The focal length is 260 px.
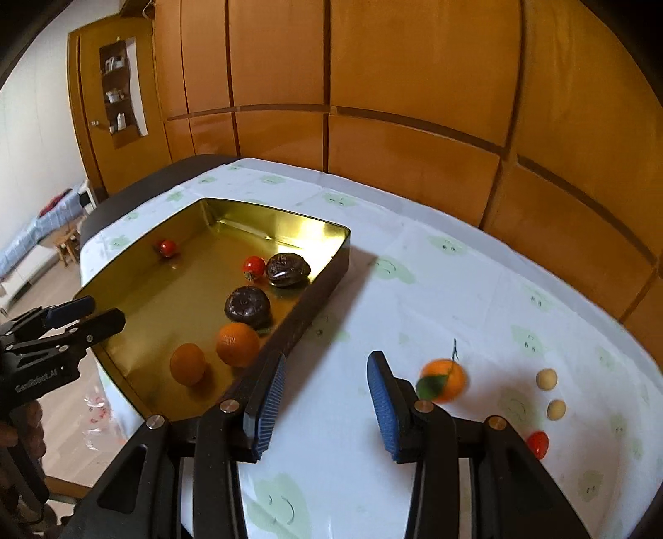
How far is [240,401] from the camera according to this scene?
80 mm

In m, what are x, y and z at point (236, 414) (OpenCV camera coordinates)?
(-0.029, 0.041, 0.072)

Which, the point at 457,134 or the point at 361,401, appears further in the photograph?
the point at 457,134

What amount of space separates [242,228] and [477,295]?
13.92 inches

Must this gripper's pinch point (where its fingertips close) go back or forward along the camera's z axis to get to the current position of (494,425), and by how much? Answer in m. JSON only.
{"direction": "back", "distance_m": 0.068}

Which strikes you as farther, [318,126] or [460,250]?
[318,126]

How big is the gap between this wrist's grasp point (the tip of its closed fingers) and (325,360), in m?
0.10

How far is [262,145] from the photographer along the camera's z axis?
646 mm

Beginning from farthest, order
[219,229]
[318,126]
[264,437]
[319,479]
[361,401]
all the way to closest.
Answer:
1. [318,126]
2. [219,229]
3. [361,401]
4. [319,479]
5. [264,437]

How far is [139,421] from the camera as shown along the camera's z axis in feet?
0.56

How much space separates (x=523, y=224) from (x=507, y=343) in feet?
0.80

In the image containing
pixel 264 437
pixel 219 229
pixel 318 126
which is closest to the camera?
pixel 264 437

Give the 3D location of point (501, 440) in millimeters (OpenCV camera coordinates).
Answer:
(54, 46, 54)

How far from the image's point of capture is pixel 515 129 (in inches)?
10.10

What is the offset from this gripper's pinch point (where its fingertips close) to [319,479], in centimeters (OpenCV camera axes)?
(-0.6, 10.8, 2.6)

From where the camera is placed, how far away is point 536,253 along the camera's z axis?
1.128 feet

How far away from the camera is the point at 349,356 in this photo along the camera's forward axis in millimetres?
233

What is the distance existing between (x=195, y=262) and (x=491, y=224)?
49.9cm

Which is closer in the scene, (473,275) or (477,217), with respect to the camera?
(473,275)

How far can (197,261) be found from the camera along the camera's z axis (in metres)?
0.33

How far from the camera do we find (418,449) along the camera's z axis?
6.3 centimetres

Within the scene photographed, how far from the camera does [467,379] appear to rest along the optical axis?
21.5 centimetres

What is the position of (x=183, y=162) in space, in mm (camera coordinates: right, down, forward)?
(-511, -454, 728)

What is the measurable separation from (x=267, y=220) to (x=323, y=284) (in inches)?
6.06

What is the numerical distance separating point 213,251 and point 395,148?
14.86 inches

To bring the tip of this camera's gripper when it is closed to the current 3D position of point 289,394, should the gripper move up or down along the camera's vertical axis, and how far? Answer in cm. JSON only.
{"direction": "down", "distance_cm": 5.4}

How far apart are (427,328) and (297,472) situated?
0.19 m
